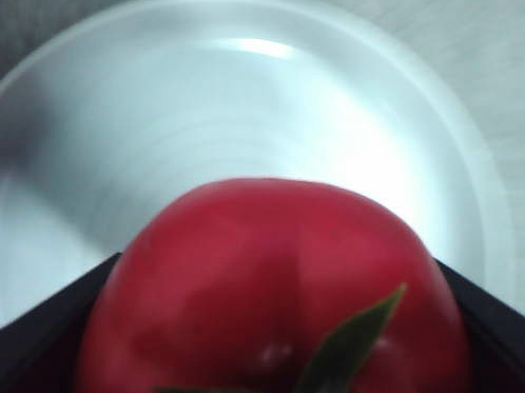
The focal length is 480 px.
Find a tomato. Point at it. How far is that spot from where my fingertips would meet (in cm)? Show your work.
Where the fingertips would meet: pixel (273, 263), depth ≈ 12.3 cm
Tomato: pixel (225, 295), depth ≈ 7.0 cm
Forward = object depth - fingertip depth = 7.0 - 12.3 = -5.3 cm
Right of the fingertips ≈ -0.7 cm
Down from the fingertips ≈ -0.8 cm
Total distance = sqrt(forward^2 + right^2 + down^2) = sqrt((-5.3)^2 + (-0.7)^2 + (-0.8)^2) = 5.4 cm
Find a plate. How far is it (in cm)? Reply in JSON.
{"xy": [178, 90], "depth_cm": 16.1}
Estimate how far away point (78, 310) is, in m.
0.091
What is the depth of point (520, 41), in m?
0.185
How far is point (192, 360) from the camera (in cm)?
6.6
